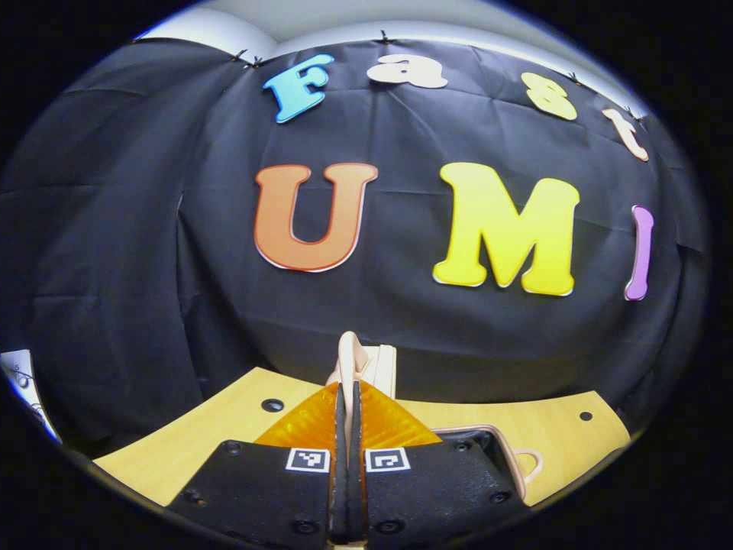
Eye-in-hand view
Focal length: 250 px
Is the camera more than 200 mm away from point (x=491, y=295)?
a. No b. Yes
b. Yes
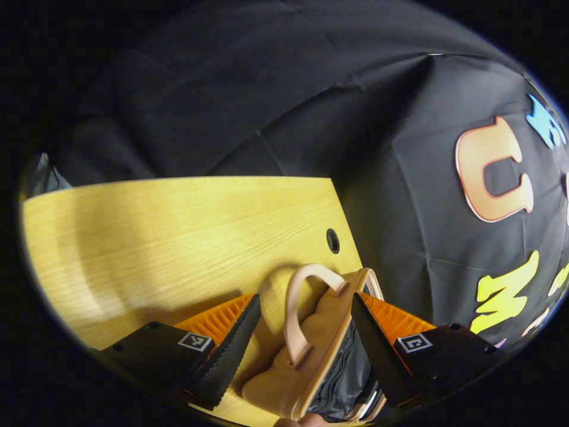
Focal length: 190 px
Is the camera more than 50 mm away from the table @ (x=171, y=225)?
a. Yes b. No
a. Yes
